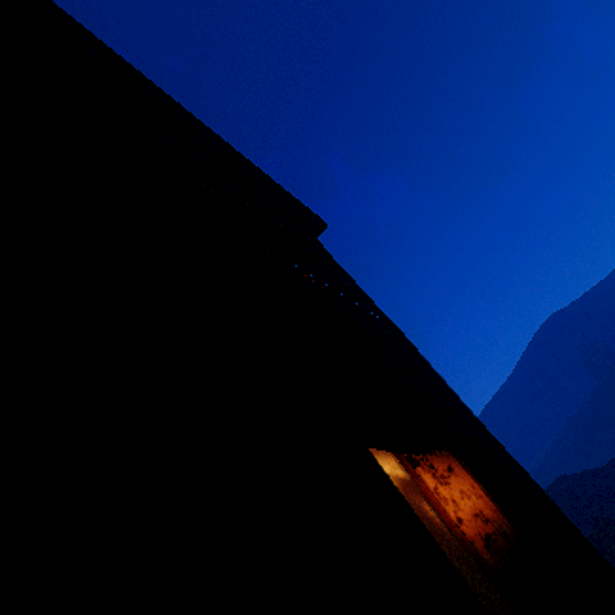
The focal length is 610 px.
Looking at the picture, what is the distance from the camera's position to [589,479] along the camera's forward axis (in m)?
47.1

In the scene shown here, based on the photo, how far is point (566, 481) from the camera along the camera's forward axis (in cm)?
5287

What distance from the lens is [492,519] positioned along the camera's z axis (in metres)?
3.94

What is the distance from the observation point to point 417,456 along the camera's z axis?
4206mm

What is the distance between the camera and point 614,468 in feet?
158

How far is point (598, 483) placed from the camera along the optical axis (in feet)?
152

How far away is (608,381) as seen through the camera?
8243cm
